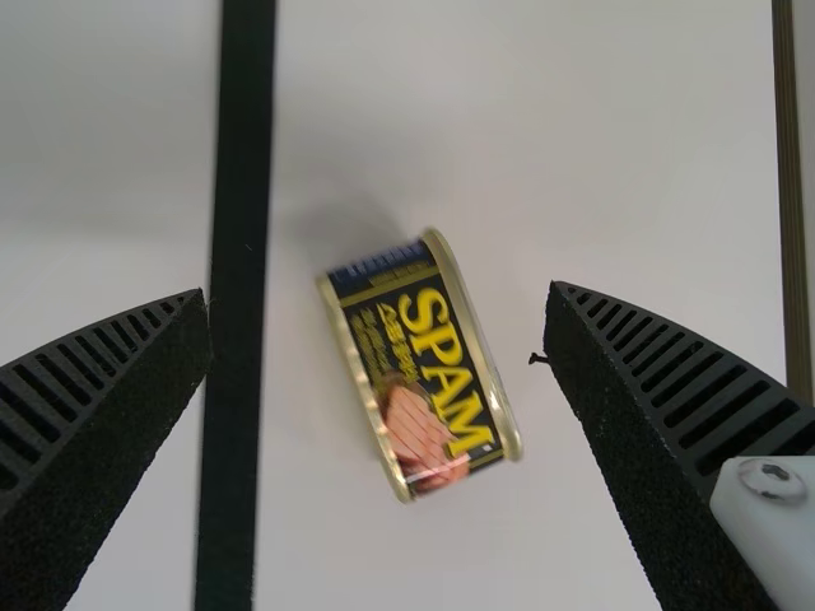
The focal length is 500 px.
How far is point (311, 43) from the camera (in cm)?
23.1
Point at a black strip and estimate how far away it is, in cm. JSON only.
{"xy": [247, 19], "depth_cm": 22.4}
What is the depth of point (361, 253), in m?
0.231
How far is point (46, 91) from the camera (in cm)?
20.3
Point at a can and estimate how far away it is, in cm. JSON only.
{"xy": [405, 325], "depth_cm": 17.7}
